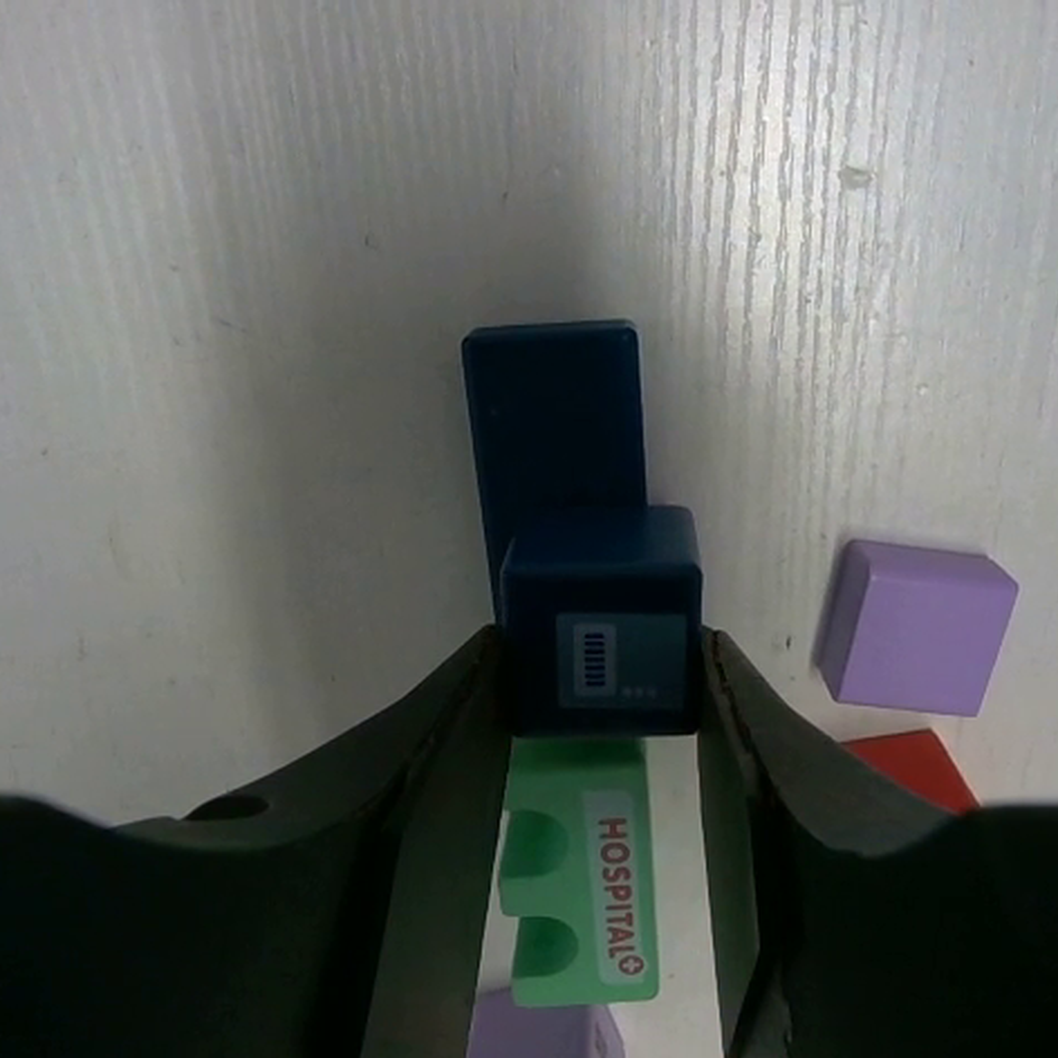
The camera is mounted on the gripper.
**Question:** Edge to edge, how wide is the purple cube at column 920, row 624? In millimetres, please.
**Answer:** Roughly 34 mm.

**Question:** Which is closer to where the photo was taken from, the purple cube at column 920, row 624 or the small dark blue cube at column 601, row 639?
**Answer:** Looks like the small dark blue cube.

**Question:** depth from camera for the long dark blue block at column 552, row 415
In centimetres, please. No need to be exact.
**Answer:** The depth is 15 cm.

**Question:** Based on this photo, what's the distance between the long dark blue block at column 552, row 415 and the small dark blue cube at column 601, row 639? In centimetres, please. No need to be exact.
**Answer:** Roughly 4 cm in a straight line.

